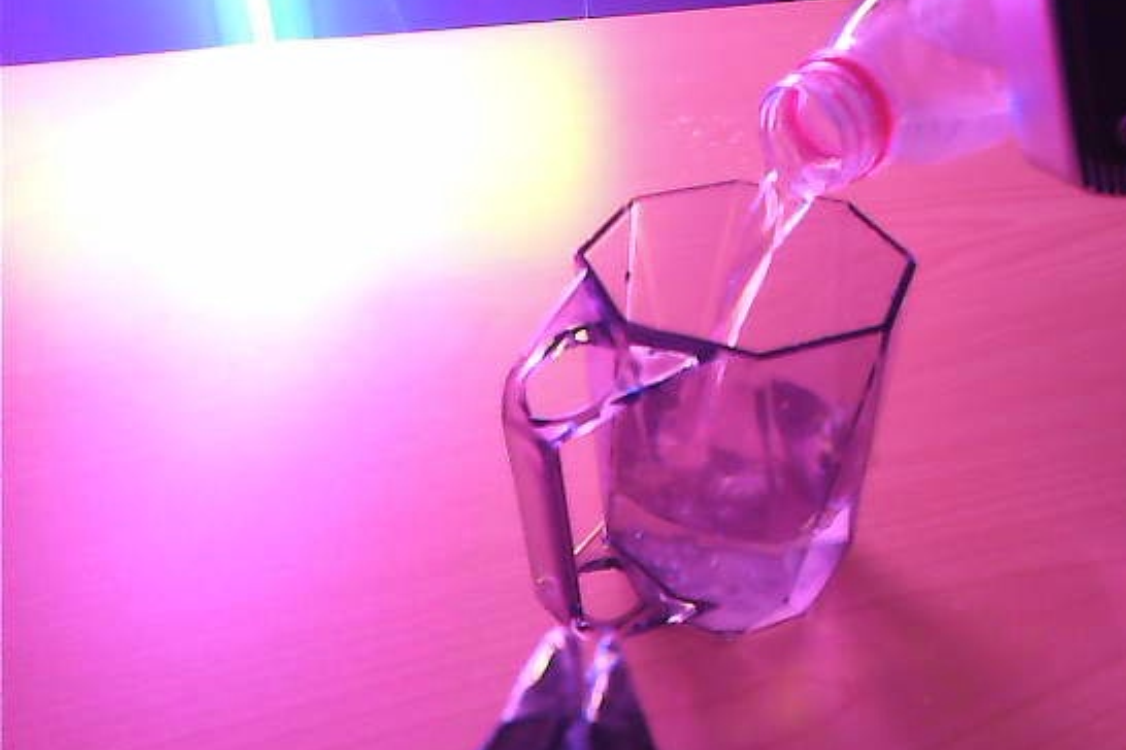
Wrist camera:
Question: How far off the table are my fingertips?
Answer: approx. 13.2 cm

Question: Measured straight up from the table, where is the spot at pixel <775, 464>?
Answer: approx. 6.7 cm

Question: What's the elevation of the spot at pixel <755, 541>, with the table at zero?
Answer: approx. 4.1 cm

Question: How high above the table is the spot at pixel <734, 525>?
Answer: approx. 4.7 cm

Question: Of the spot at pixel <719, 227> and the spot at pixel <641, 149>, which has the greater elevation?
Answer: the spot at pixel <719, 227>

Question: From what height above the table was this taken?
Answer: approx. 21.6 cm

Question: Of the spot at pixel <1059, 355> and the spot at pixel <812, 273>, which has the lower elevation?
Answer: the spot at pixel <1059, 355>

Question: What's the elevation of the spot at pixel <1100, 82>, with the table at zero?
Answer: approx. 14.8 cm

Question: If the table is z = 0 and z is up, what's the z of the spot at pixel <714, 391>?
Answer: approx. 9.2 cm

